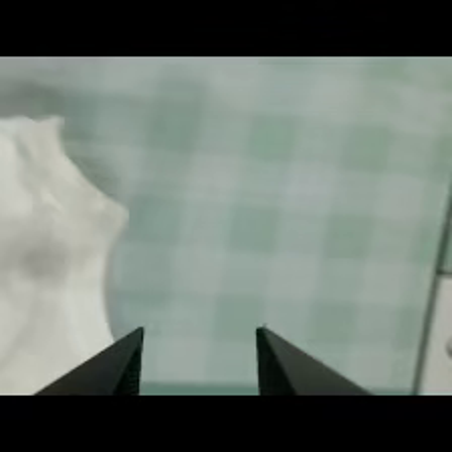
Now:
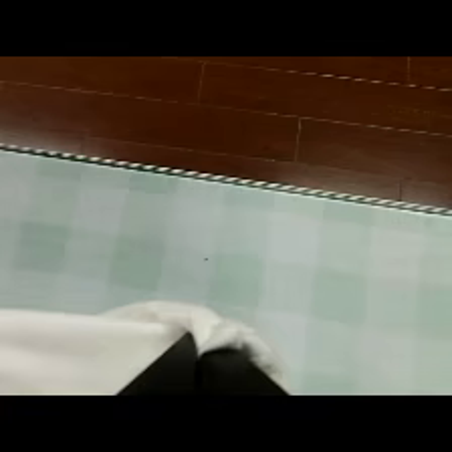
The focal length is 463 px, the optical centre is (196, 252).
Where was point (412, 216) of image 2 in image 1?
out of view
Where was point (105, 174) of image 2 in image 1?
out of view
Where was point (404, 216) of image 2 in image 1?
out of view
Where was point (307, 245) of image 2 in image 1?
out of view
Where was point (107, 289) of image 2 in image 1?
out of view
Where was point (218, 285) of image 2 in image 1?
out of view
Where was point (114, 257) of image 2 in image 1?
out of view
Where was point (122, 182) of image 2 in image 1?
out of view
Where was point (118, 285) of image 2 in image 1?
out of view
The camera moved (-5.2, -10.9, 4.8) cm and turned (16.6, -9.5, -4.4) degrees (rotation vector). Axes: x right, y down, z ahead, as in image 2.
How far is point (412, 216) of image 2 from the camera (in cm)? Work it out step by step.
Match in image 1: out of view, so can't triangulate
Depth ≈ 38.0 cm
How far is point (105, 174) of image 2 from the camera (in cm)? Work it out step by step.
Match in image 1: out of view, so can't triangulate
Depth ≈ 39.3 cm
